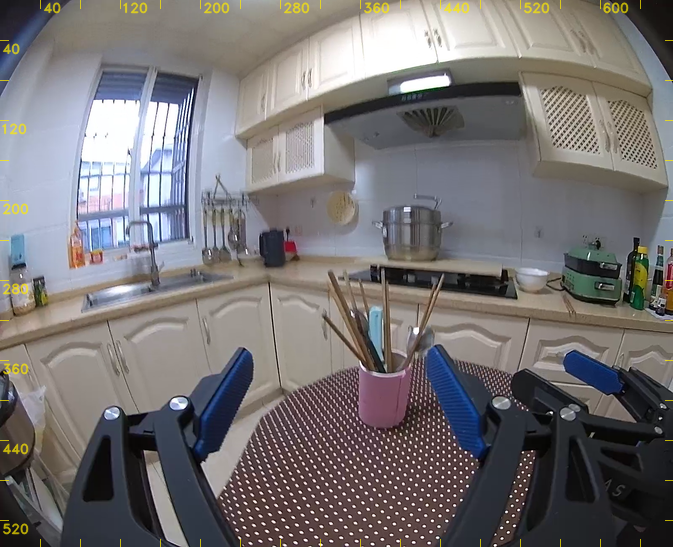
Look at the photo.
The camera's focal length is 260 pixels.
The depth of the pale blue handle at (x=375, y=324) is 41.2 centimeters.
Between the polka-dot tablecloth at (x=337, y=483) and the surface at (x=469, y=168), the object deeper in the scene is the surface at (x=469, y=168).
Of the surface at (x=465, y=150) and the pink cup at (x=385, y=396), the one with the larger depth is the surface at (x=465, y=150).
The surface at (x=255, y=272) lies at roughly 140.5 centimeters from the camera.
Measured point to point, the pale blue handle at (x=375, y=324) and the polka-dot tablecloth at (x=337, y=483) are 25.2 centimeters apart.
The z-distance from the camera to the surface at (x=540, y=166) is 78.3 centimeters.
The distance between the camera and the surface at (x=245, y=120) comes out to 151.8 centimeters.
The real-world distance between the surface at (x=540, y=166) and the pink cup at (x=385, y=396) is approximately 113.1 centimeters.
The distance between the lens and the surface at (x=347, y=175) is 153.3 centimeters.
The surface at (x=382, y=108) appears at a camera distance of 90.3 centimeters.
